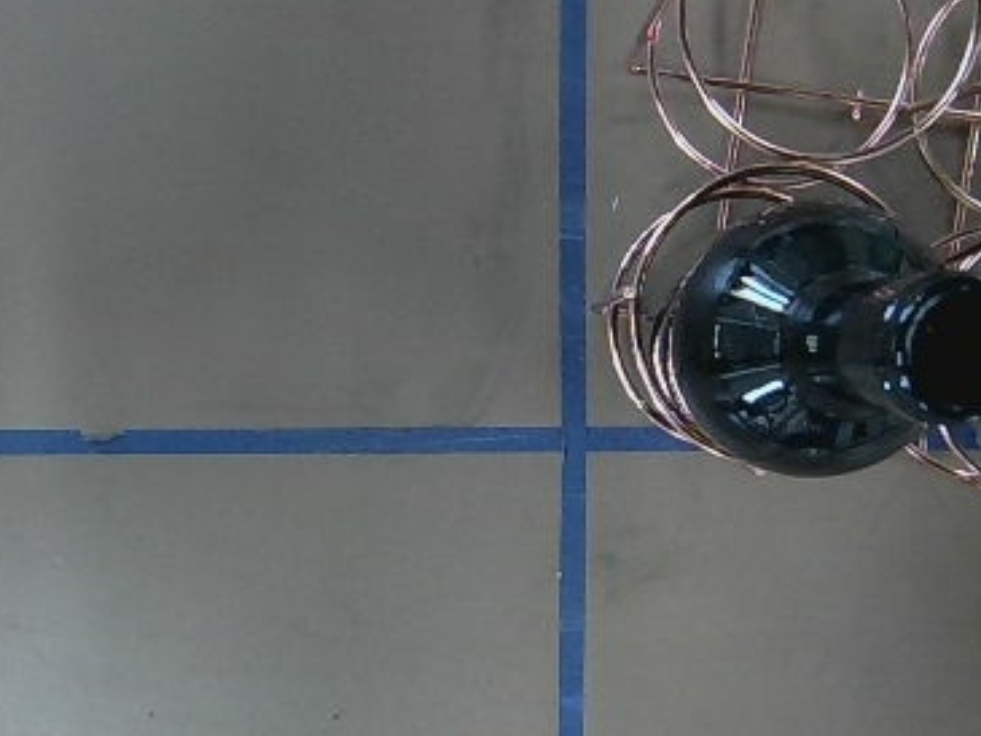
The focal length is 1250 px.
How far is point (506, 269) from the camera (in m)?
0.48
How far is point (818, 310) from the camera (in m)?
0.28
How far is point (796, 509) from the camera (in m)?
0.48
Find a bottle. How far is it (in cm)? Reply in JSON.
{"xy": [826, 342], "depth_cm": 27.1}
